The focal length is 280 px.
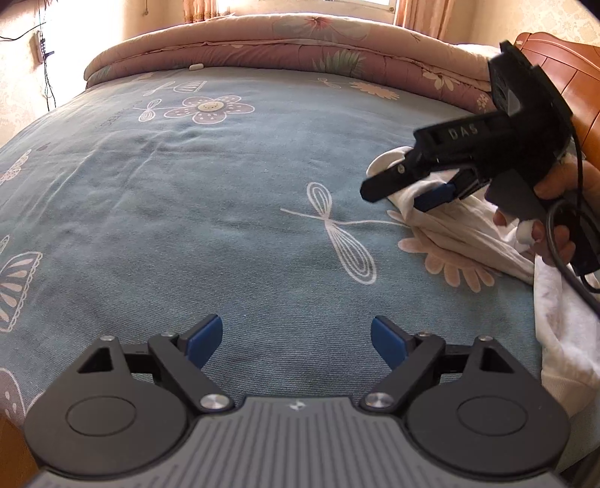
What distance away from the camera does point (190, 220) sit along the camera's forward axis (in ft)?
0.86

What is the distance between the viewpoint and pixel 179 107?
0.48 m

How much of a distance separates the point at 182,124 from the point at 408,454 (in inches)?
20.03

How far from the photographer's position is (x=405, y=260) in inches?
9.90

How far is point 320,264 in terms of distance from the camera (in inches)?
9.41

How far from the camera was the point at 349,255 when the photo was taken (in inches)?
9.79

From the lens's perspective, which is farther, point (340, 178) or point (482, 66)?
point (482, 66)

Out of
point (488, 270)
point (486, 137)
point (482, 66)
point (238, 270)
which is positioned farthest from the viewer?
point (482, 66)

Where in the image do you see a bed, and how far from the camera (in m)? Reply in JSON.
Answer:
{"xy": [224, 195], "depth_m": 0.290}

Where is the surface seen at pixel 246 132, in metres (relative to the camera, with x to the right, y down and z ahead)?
(-0.077, -0.186, 0.400)

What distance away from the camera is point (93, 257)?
0.22 meters

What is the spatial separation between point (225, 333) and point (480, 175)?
0.21 m

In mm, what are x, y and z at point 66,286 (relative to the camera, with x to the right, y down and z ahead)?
(-218, 31, 196)

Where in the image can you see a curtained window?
(210, 7)

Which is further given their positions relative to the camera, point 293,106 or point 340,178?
point 293,106

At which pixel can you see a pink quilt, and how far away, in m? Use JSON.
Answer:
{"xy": [262, 49], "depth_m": 0.742}

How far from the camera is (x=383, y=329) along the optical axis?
12.4 cm

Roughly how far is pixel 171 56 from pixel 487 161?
1069 mm

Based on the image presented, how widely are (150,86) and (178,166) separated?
0.53m

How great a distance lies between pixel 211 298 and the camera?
209 mm

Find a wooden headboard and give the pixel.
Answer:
(563,63)
